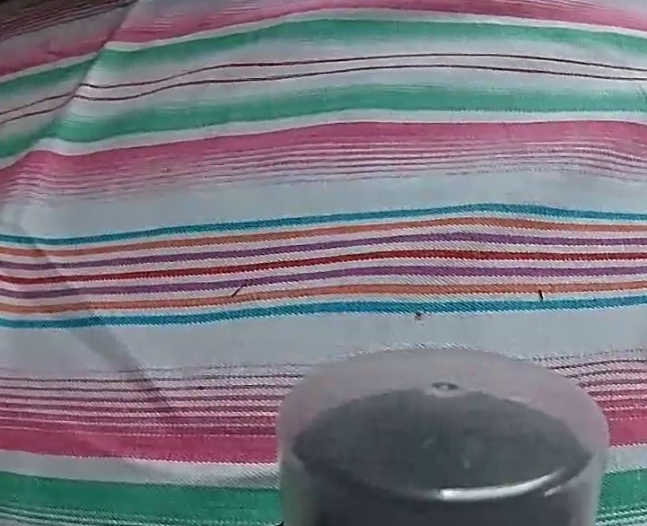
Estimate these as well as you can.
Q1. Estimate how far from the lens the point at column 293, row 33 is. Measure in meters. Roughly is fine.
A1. Roughly 0.22 m from the viewpoint.

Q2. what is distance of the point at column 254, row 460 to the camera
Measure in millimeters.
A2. Approximately 125 mm.

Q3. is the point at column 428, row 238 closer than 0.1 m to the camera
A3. no

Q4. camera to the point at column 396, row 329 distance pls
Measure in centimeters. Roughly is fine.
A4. Somewhere near 14 cm.

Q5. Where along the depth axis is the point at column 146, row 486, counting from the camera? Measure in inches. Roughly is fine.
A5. Approximately 5 in.

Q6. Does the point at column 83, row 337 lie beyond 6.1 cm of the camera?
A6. yes

